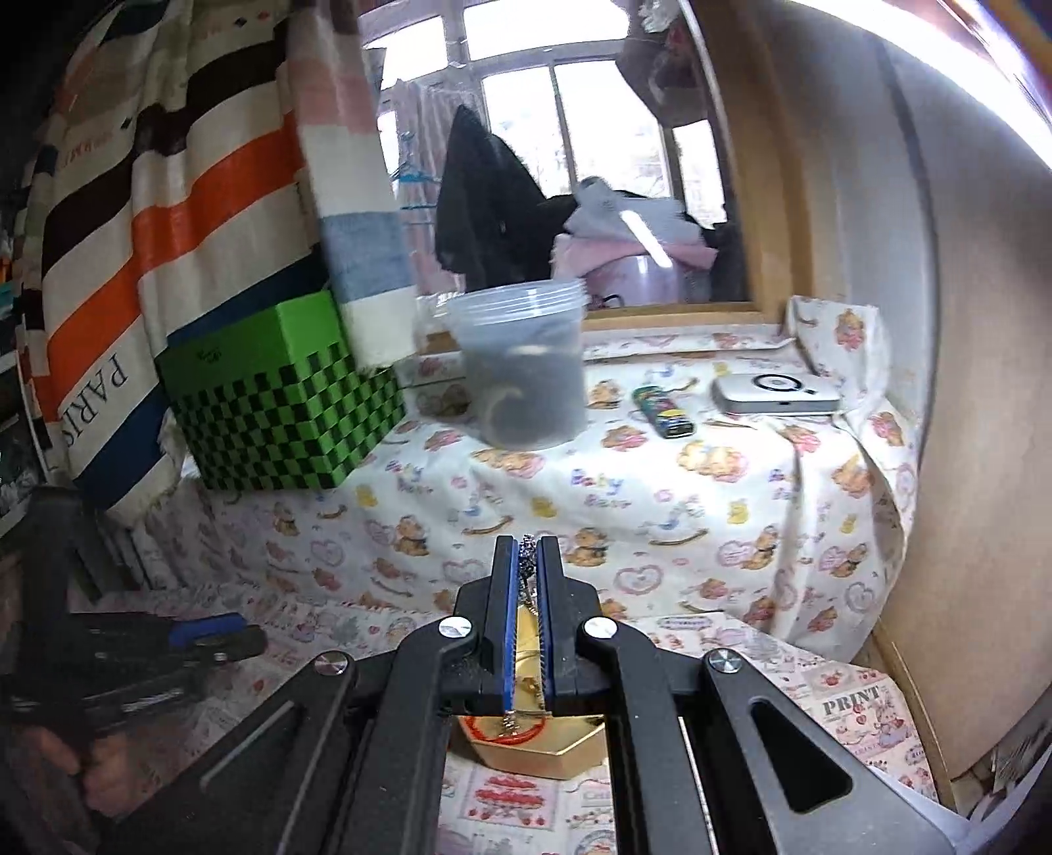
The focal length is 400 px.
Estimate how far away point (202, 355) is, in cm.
22.4
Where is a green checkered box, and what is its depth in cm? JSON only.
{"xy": [271, 405], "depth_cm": 23.4}
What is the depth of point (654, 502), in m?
0.239
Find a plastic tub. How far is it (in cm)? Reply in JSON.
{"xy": [517, 337], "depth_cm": 23.4}
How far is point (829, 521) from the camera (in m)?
0.228
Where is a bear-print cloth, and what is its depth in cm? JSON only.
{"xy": [780, 523], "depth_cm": 24.2}
